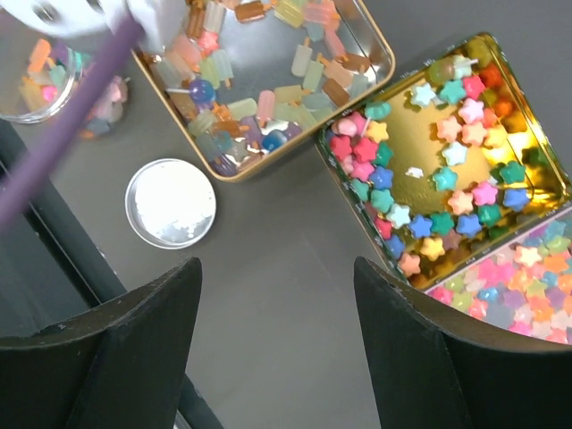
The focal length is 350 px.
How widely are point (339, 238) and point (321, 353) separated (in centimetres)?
12.3

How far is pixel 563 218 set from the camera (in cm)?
33.8

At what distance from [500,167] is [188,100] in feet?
1.02

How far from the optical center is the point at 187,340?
4.97 inches

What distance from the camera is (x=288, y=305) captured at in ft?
1.18

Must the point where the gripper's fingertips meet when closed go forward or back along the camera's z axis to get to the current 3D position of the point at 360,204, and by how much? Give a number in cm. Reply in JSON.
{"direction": "forward", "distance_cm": 15.7}

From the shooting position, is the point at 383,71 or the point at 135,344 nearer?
the point at 135,344

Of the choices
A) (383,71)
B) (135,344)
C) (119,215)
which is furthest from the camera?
(119,215)

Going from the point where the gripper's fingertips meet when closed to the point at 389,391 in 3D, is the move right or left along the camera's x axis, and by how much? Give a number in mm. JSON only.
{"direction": "right", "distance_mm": 34}

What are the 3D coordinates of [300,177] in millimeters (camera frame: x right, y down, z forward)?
(15, -40, 350)

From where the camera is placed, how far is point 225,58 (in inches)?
13.01

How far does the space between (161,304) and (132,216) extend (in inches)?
10.68

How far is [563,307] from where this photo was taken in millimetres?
357

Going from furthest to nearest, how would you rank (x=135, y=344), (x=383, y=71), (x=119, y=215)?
(x=119, y=215)
(x=383, y=71)
(x=135, y=344)

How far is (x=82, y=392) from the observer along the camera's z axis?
0.200 ft

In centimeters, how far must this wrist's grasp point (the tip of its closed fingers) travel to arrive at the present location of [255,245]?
20.7

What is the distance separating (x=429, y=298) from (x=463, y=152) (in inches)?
11.21

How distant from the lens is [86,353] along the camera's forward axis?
0.06 m

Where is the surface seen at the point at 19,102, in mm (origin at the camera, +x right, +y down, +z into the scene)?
(-257, -111, 334)

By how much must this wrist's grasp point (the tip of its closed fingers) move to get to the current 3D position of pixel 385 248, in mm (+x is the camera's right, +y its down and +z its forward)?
(93, 7, 165)

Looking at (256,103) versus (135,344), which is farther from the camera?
(256,103)

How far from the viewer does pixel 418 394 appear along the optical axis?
7.9 cm

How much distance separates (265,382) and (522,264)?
28.9 centimetres

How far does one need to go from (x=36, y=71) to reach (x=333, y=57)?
26.9cm

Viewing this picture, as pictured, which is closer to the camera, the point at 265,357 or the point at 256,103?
the point at 256,103

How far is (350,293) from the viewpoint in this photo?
0.36 metres

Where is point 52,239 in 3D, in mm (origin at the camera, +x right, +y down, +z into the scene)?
(-239, 22, 354)
